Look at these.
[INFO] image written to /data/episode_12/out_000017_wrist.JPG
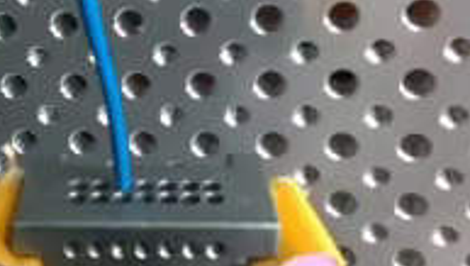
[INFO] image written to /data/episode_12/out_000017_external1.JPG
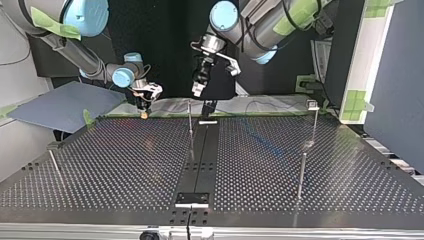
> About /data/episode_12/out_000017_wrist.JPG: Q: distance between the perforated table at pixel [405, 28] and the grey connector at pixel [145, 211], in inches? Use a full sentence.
Between the perforated table at pixel [405, 28] and the grey connector at pixel [145, 211], the distance is 4.6 inches.
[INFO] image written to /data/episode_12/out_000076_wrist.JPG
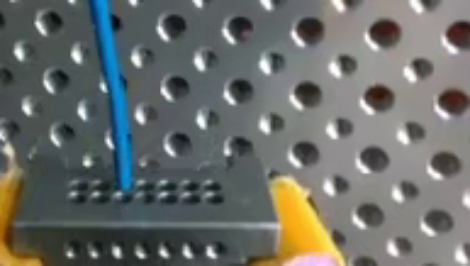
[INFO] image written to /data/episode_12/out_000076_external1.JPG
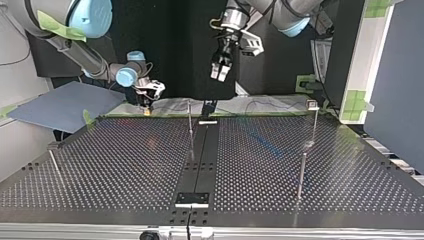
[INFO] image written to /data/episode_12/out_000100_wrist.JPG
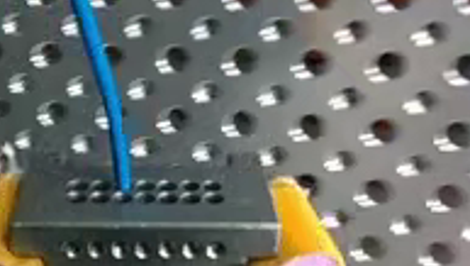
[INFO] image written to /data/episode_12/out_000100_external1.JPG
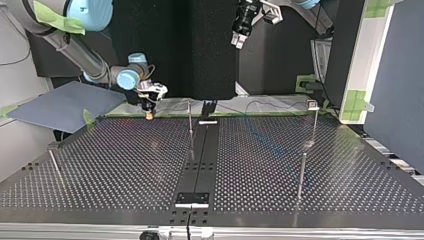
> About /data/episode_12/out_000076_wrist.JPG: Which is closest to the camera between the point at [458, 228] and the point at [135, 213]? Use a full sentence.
In the depth comparison of the point at [458, 228] and the point at [135, 213], the closer one is the point at [135, 213].
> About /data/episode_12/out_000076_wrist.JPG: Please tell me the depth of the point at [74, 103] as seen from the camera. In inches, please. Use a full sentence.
The point at [74, 103] appears at a camera distance of 9.4 inches.
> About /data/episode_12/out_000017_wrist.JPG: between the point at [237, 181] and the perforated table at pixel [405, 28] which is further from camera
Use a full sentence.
Given the point at [237, 181] and the perforated table at pixel [405, 28], the farther one from the lens is the perforated table at pixel [405, 28].
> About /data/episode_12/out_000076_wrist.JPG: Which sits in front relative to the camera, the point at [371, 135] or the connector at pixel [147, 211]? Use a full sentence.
Comparing the point at [371, 135] and the connector at pixel [147, 211], the smaller distance from the camera belongs to the connector at pixel [147, 211].
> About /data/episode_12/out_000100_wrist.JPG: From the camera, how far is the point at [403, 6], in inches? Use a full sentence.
Looking through the camera, the point at [403, 6] is about 8.1 inches away.
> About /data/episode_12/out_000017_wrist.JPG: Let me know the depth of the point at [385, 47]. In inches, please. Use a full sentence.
The point at [385, 47] has a depth from the camera of 8.4 inches.
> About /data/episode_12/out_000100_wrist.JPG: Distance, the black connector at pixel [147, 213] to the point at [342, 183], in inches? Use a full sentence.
Between the black connector at pixel [147, 213] and the point at [342, 183], the distance is 4.9 inches.
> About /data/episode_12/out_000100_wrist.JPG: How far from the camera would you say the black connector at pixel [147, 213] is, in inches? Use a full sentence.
The camera is separated from the black connector at pixel [147, 213] by 4.5 inches.
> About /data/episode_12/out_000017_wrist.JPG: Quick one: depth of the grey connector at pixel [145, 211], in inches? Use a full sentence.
From where the picture was taken, the grey connector at pixel [145, 211] is about 4.4 inches away.
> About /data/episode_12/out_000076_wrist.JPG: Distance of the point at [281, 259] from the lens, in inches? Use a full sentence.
The image puts the point at [281, 259] at a depth of 4.5 inches.
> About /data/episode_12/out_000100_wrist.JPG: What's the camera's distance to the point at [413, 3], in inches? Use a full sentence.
The image puts the point at [413, 3] at a depth of 8.0 inches.
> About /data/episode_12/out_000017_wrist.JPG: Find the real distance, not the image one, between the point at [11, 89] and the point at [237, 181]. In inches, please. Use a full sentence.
Taking depth into account, the point at [11, 89] and the point at [237, 181] are 5.2 inches apart.
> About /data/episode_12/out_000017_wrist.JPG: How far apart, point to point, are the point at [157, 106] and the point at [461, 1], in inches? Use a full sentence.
distance from the point at [157, 106] to the point at [461, 1] is roughly 3.5 inches
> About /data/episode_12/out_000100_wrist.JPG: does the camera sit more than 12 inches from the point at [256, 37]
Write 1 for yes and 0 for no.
0
